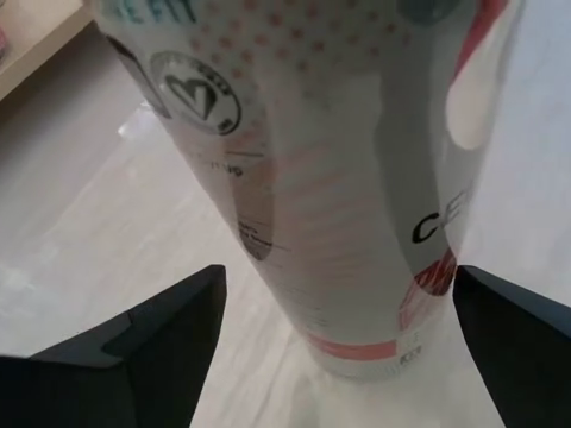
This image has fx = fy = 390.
what is distance of the tall white can @ (347,178) to the camera
I need it in millimeters.
=> 57 mm
Range to the spot at (476,220) (millimeters)?
=> 174 mm
Distance, the tall white can @ (347,178) to the spot at (63,310) (millimeters)?
=> 192 mm
Would you say the spot at (126,276) or the spot at (17,219) is farther from the camera?
=> The spot at (17,219)
